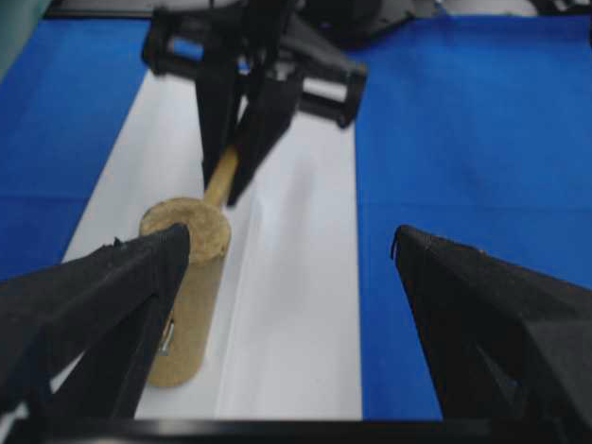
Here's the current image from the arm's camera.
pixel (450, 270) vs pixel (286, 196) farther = pixel (286, 196)
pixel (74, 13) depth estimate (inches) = 29.4
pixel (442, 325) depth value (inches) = 5.4
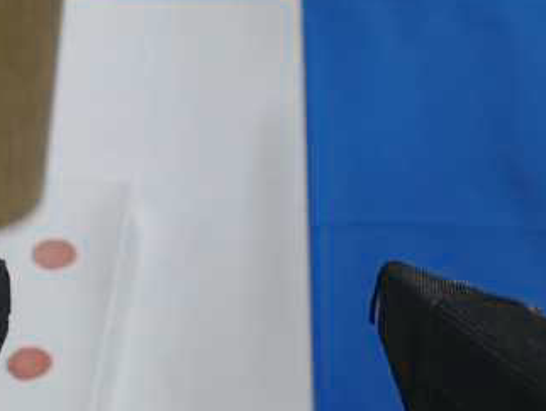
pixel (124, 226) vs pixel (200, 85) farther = pixel (200, 85)
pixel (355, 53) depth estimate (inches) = 24.4
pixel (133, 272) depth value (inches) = 18.6
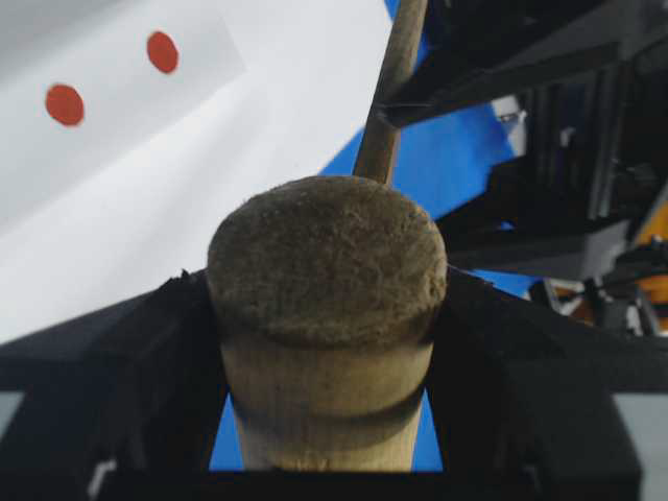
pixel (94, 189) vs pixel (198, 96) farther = pixel (198, 96)
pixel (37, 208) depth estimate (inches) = 11.3
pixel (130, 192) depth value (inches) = 13.0
